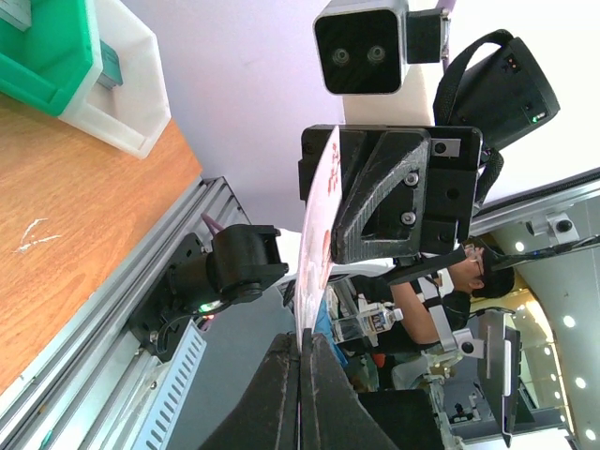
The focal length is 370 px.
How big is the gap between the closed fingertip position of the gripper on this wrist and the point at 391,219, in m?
0.114

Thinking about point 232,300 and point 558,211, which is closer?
point 232,300

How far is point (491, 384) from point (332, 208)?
652mm

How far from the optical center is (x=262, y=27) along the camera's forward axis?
606mm

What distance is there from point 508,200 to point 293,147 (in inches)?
16.70

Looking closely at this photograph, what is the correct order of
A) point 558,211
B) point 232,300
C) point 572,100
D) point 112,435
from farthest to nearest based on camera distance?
1. point 558,211
2. point 572,100
3. point 232,300
4. point 112,435

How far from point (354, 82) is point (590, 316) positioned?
4.284 metres

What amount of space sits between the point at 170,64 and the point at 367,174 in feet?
1.963

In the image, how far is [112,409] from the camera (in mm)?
339

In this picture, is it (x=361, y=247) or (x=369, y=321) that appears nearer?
(x=361, y=247)

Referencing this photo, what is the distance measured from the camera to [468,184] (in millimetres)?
197

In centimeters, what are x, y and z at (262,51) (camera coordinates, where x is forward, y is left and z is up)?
(62.4, 5.8, 29.2)

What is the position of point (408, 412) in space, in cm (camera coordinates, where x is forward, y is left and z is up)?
(134.9, -41.2, -70.3)

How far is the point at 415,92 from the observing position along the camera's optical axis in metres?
0.192

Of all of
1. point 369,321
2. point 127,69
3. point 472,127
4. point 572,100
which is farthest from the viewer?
point 369,321

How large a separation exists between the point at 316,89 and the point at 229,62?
0.159m

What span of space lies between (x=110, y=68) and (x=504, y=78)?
0.471 m

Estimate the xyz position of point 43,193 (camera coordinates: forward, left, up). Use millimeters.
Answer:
(352, 246, 28)

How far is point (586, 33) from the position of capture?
53.2 centimetres

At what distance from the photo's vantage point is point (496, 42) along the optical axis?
230 millimetres

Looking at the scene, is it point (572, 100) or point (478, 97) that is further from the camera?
point (572, 100)

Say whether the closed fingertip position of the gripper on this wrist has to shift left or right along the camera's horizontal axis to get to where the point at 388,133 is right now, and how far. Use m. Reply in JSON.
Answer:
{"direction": "right", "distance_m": 0.045}

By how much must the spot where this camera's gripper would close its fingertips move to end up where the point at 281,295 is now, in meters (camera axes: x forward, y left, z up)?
(0.714, 0.034, -0.128)

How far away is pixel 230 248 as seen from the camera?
420 millimetres

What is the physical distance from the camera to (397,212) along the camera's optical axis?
191 millimetres

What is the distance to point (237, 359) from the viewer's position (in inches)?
22.07

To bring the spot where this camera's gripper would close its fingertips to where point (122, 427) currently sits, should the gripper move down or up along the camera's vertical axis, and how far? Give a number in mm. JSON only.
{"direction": "down", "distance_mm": 157}
